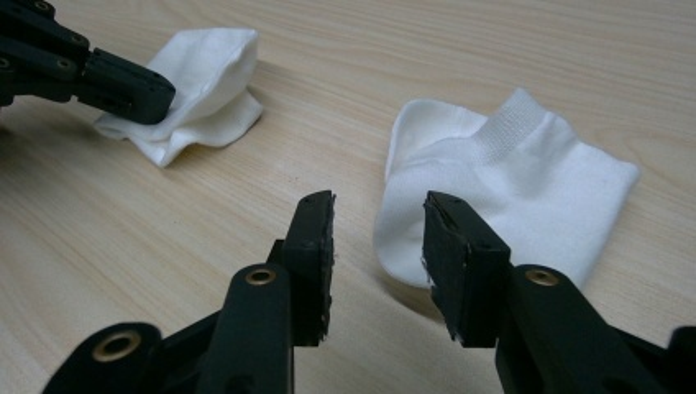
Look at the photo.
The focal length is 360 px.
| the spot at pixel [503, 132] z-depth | 14.3 cm |
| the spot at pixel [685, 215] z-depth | 14.5 cm |
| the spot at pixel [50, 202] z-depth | 18.2 cm |
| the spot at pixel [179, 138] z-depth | 17.9 cm |
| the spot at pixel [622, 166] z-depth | 14.1 cm |
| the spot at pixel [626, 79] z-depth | 19.3 cm |
